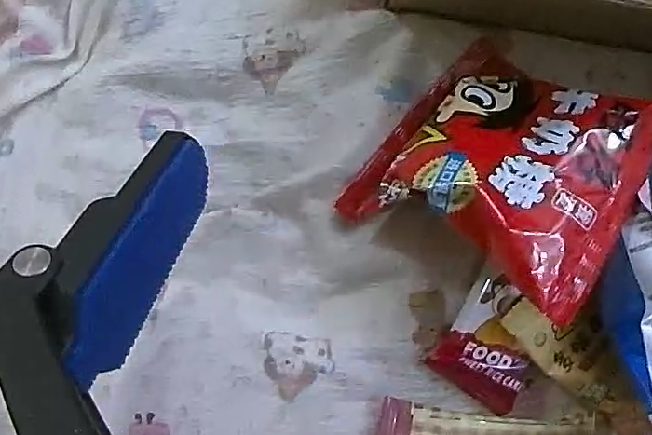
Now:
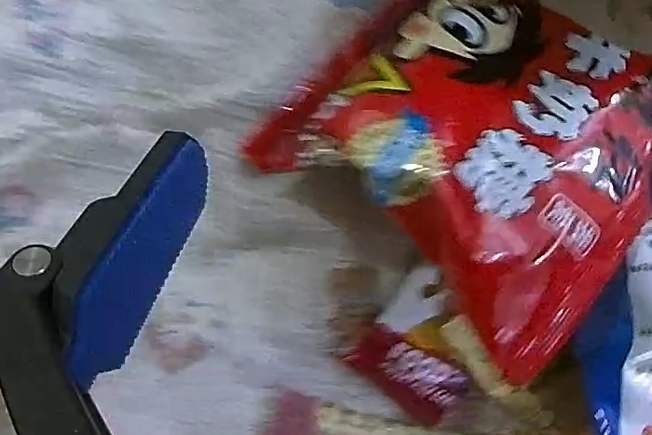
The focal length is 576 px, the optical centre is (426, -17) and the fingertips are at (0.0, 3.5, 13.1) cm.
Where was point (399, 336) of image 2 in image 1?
[469, 336]
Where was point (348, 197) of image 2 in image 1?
[417, 230]
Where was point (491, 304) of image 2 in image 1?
[529, 262]
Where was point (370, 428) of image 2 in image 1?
[456, 419]
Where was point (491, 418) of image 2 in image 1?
[556, 405]
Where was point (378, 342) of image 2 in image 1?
[453, 344]
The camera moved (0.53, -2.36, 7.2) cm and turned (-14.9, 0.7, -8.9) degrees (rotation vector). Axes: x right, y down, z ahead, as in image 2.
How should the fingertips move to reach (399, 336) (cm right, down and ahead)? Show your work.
Match in image 1: (469, 336)
Lens distortion: large, but it mostly cancels out here
Corrected for the turn = (469, 336) rotated by (14.9, -0.7, 8.9) degrees = (419, 157)
Parallax in y = 157 - 336 = -179 px
Pixels from centre = 157 - (-17) = 174 px
Depth = (focal length · move down - pixels from centre · move ahead) / parallax = (576 · (-2.36) - 174 · 7.2) / (-179) = (-1359.36 - 1252.8) / (-179) = -2612.16 / (-179) = 14.6 cm
Right of the camera ≈ -0.8 cm
Down from the camera ≈ 10.4 cm
From the fingertips = (right, down, depth) - fingertips = (-0.8, 10.4, 14.6) - (0.0, 3.5, 13.1) = (-0.8, 6.9, 1.5) cm
If I closed now, would that point be between the fingertips? no
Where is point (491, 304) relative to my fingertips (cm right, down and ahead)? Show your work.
Match in image 1: (529, 262)
Lens distortion: large, but it mostly cancels out here
Corrected for the turn = (529, 262) rotated by (14.9, -0.7, 8.9) degrees = (484, 105)
Parallax in y = 105 - 304 = -199 px
Pixels from centre = 105 - (-17) = 122 px
Depth = (focal length · move down - pixels from centre · move ahead) / parallax = (576 · (-2.36) - 122 · 7.2) / (-199) = (-1359.36 - 878.4) / (-199) = -2237.76 / (-199) = 11.2 cm
Right of the camera ≈ 1.4 cm
Down from the camera ≈ 7.0 cm
From the fingertips = (right, down, depth) - fingertips = (1.4, 7.0, 11.2) - (0.0, 3.5, 13.1) = (1.4, 3.5, -1.9) cm
If I closed now, would that point be between the fingertips? no
